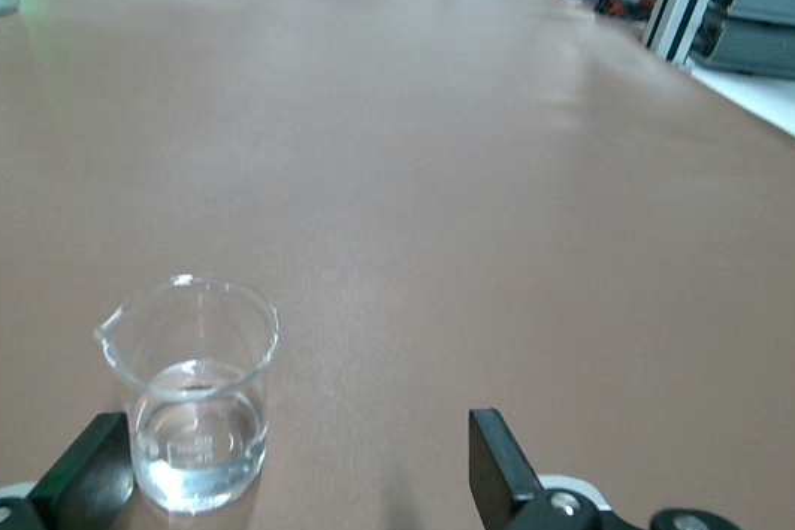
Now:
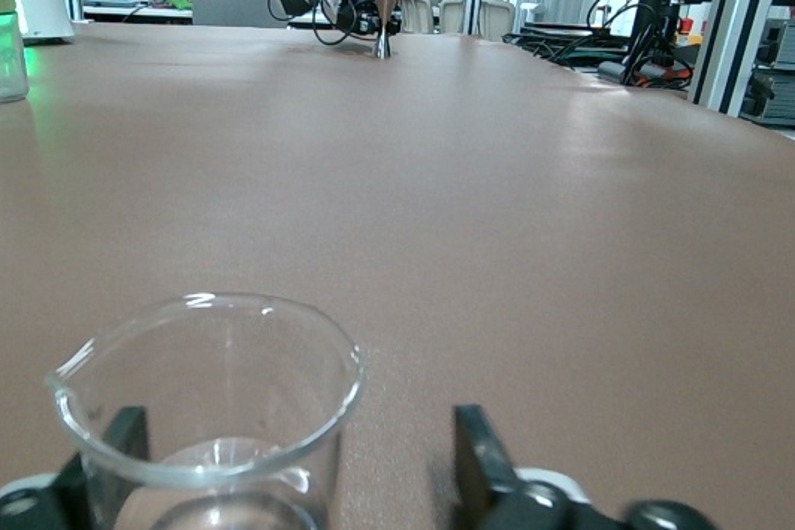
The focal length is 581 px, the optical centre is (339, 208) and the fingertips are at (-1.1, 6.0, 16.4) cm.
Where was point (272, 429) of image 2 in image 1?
[230, 356]
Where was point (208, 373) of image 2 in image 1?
[189, 318]
